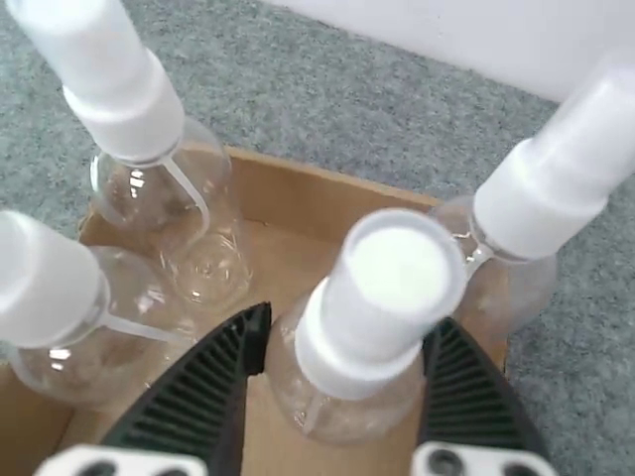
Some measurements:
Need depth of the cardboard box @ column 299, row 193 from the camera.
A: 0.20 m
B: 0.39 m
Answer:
A
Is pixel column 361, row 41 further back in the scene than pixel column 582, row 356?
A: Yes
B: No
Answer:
A
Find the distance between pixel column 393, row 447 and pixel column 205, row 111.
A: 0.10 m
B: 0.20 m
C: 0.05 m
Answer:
B
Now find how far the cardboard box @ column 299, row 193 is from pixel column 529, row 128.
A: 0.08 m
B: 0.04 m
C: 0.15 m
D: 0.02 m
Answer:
C
